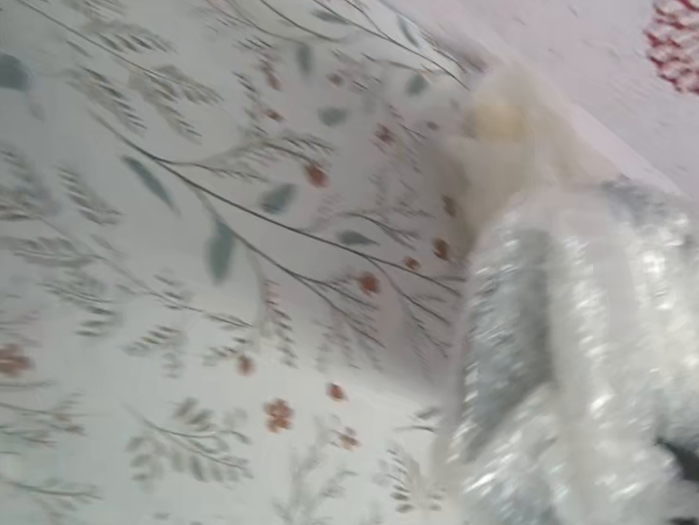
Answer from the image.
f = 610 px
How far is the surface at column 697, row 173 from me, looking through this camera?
62.9 cm
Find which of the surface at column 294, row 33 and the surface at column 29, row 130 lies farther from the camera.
The surface at column 294, row 33
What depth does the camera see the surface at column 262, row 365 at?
32.7 cm
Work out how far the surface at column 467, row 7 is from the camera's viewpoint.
51.1 cm
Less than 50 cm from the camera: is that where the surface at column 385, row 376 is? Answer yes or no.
Yes
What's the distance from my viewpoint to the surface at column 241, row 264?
34.2 cm
